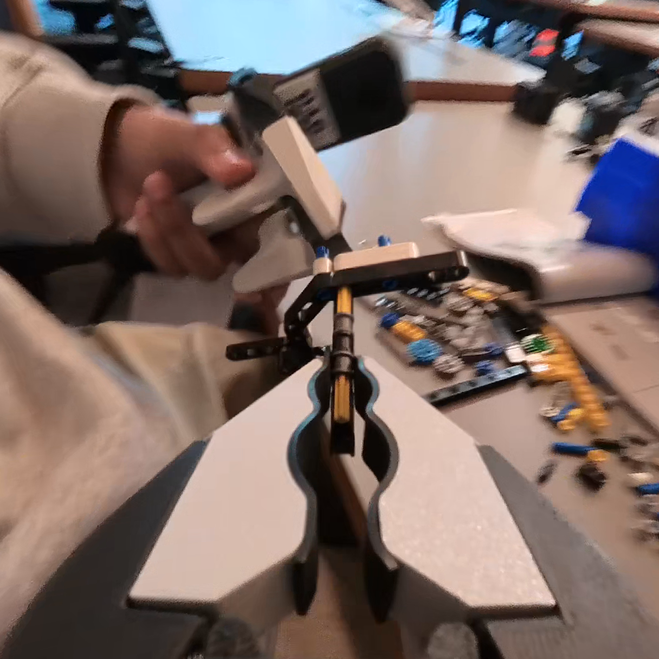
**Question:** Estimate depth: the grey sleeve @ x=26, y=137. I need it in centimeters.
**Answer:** 27.7

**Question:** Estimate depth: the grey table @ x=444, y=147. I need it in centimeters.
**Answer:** 66.0

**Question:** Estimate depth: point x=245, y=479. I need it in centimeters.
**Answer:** 8.2

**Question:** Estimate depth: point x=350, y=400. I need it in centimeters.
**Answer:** 12.9

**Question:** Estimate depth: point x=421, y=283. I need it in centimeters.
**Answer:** 13.9

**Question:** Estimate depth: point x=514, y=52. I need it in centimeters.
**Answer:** 324.5

